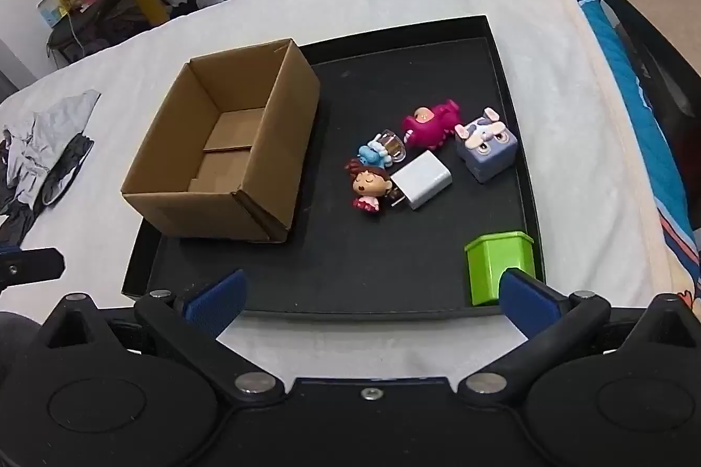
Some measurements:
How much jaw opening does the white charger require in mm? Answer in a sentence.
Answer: The white charger is roughly 47 mm across.
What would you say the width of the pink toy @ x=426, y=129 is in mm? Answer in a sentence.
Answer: The pink toy @ x=426, y=129 is approximately 41 mm in width.
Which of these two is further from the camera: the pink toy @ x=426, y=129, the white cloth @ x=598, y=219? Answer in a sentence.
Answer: Comparing how far the pink toy @ x=426, y=129 and the white cloth @ x=598, y=219 are from the camera, the farther is the pink toy.
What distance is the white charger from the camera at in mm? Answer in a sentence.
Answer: The white charger has a depth from the camera of 361 mm.
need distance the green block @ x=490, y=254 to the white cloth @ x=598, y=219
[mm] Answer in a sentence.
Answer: The estimated distance from the white cloth @ x=598, y=219 to the green block @ x=490, y=254 is 119 mm.
